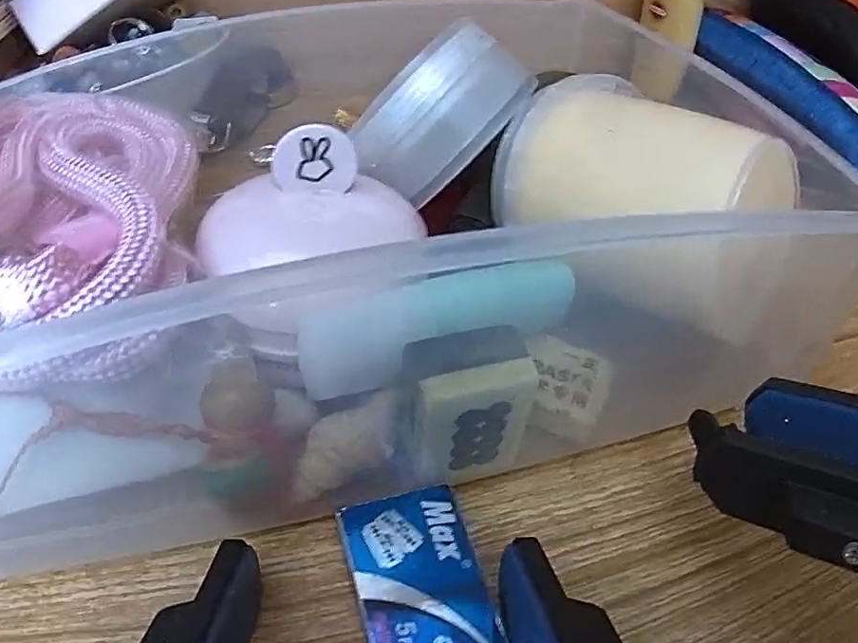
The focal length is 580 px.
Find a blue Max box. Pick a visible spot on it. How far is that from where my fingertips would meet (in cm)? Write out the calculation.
Where the fingertips would meet: pixel (381, 558), depth ≈ 13.1 cm
Blue Max box: pixel (438, 638), depth ≈ 11.0 cm
Forward = object depth - fingertip depth = 11.0 - 13.1 = -2.1 cm
Right of the fingertips ≈ 1.1 cm
Down from the fingertips ≈ 1.2 cm
Straight-line distance = √(forward² + right² + down²) = √((-2.1)² + 1.1² + 1.2²) = 2.7 cm
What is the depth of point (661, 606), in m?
0.12
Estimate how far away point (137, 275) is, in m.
0.11
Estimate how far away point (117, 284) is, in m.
0.11
